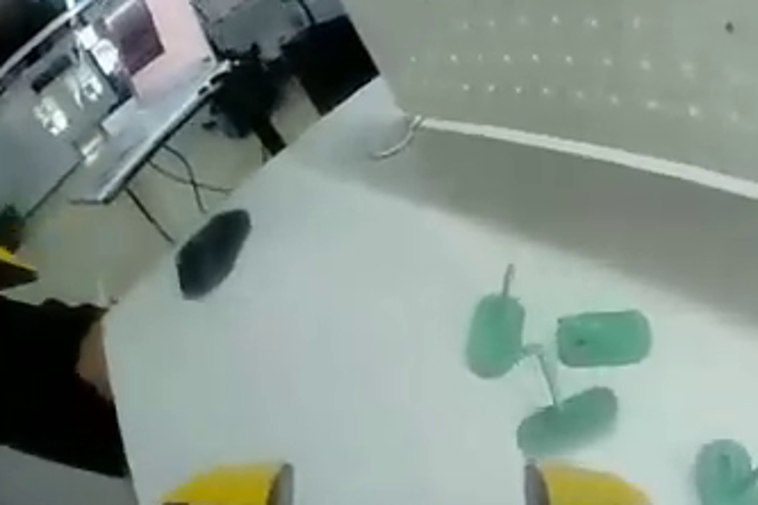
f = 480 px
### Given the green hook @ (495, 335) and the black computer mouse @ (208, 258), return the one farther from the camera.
The black computer mouse.

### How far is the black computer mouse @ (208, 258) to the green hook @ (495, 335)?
29.3 cm.

